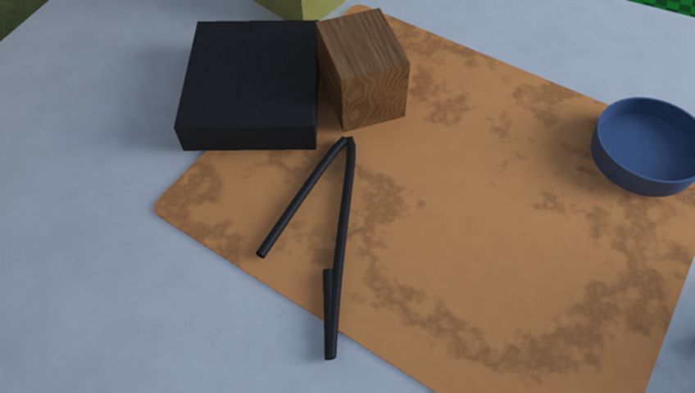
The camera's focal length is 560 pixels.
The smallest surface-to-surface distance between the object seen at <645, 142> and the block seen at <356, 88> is 5 inches.
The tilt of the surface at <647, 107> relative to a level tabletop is 86 deg.
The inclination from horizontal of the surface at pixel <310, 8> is 90 deg.
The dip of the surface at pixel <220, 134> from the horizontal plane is 90 deg.
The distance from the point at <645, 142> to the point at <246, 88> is 12 inches.
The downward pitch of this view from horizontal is 56 deg.
